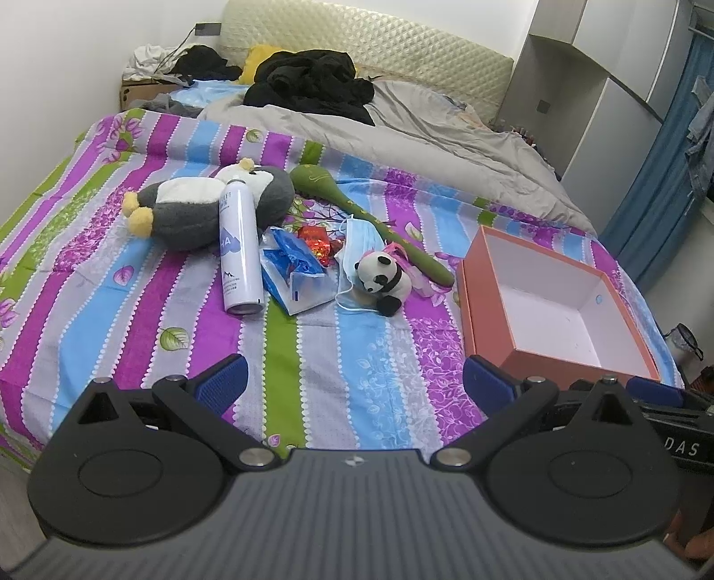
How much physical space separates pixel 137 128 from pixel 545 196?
126.3cm

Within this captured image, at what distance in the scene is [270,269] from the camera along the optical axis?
20.28 inches

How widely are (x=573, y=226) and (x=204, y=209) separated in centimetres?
109.4

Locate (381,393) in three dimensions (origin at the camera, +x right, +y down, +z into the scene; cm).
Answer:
(3.2, 14.6, 42.0)

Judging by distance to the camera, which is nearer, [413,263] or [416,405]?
[416,405]

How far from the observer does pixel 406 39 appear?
1.594 m

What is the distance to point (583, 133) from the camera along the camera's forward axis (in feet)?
5.163

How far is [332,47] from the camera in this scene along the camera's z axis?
63.62 inches

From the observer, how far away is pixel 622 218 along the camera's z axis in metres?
1.932

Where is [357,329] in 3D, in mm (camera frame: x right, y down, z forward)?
(2, 70, 491)

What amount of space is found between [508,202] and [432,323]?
0.567m

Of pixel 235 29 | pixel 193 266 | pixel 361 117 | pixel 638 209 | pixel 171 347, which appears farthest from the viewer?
pixel 638 209

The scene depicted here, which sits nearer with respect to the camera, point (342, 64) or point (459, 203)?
point (459, 203)

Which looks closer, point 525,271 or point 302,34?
point 525,271

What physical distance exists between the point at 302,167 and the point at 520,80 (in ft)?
6.287

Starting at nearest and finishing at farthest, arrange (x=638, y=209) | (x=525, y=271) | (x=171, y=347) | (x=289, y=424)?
(x=289, y=424), (x=171, y=347), (x=525, y=271), (x=638, y=209)

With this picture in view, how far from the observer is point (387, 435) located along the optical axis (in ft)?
1.222

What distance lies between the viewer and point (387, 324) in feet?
1.667

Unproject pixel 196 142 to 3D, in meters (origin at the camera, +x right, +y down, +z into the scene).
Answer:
(-0.405, -0.354, 0.727)

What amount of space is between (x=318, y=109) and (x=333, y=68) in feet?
0.644

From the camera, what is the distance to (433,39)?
5.205 feet

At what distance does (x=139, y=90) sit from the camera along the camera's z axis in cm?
129.5

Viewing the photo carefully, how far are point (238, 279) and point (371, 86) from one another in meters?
1.023
